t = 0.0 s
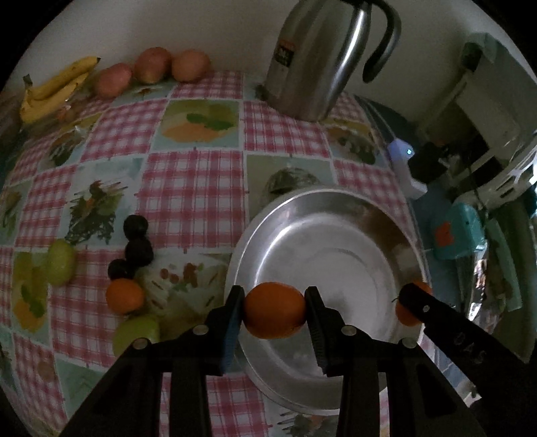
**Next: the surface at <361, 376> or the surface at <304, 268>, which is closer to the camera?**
surface at <361, 376>

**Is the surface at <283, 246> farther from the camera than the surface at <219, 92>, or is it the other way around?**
surface at <219, 92>

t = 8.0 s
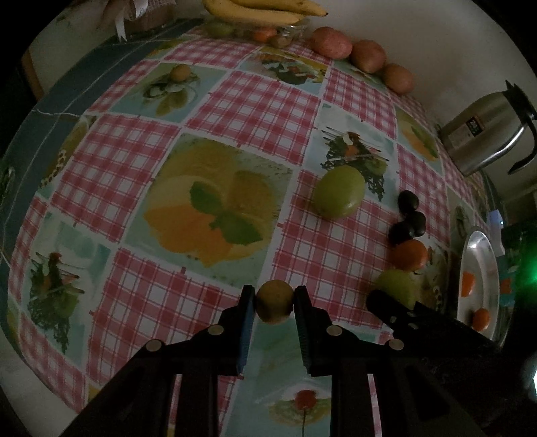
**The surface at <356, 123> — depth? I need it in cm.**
22.4

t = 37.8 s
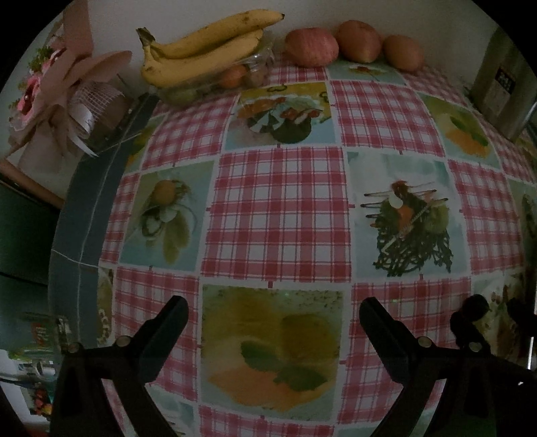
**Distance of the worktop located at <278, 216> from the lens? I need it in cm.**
17.1

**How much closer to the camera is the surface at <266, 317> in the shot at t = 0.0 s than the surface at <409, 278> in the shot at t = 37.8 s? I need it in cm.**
3.5

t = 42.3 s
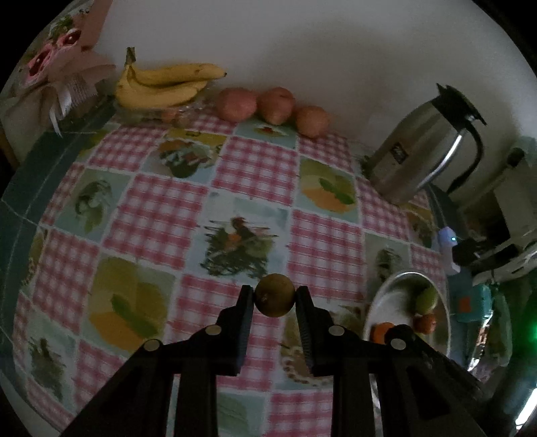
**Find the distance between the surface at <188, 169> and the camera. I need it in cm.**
28.1

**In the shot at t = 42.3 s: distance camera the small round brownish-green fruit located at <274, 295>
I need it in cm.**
11.5

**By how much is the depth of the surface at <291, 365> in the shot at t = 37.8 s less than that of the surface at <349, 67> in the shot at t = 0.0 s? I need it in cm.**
7.0

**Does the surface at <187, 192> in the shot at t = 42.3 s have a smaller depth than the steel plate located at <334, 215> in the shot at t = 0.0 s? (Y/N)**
N

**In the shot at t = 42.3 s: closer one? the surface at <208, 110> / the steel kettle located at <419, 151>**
steel kettle located at <419, 151>

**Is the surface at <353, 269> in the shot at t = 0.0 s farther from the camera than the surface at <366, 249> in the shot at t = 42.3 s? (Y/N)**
N

